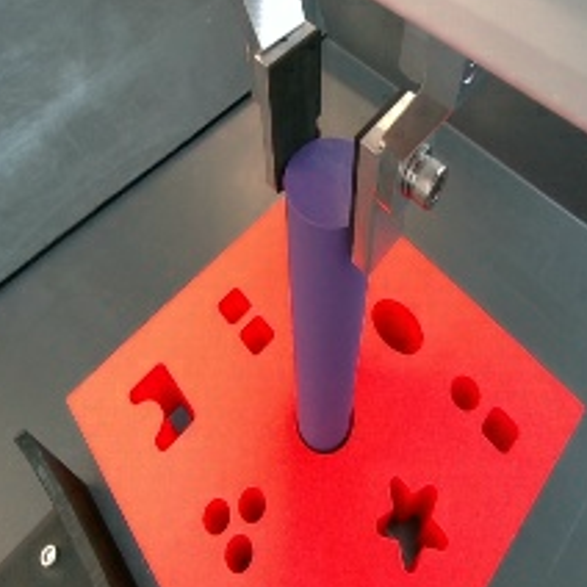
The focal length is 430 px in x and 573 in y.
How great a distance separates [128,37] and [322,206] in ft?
1.215

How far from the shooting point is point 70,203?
1.325 feet

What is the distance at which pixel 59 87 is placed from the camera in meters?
0.400

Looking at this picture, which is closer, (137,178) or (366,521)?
(366,521)

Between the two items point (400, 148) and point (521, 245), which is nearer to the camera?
point (400, 148)

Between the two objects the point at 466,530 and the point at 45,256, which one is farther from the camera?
the point at 45,256

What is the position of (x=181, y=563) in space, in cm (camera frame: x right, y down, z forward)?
(-6.0, 10.8, 23.2)

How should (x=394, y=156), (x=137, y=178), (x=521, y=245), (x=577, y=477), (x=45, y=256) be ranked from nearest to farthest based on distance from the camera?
(x=394, y=156) → (x=577, y=477) → (x=521, y=245) → (x=45, y=256) → (x=137, y=178)

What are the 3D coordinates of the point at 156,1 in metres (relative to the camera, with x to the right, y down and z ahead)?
(-0.137, -0.220, 0.435)

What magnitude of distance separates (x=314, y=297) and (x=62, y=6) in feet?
1.250

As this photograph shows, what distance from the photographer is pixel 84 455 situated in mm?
312

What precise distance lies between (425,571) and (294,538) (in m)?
0.070

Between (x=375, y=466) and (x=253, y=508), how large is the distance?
0.075m

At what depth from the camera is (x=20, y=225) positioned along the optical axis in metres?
0.388

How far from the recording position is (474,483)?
240 mm

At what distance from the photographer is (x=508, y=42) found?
0.066m

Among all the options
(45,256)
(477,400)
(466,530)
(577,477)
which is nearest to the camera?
(466,530)

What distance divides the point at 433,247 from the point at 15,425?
1.148 ft

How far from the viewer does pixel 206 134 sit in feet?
1.498

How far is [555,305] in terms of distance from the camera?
0.344 meters

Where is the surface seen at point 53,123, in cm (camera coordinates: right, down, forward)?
(-21.8, -11.7, 39.8)

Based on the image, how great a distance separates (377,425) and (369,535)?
48 mm

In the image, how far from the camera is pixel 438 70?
0.340ft
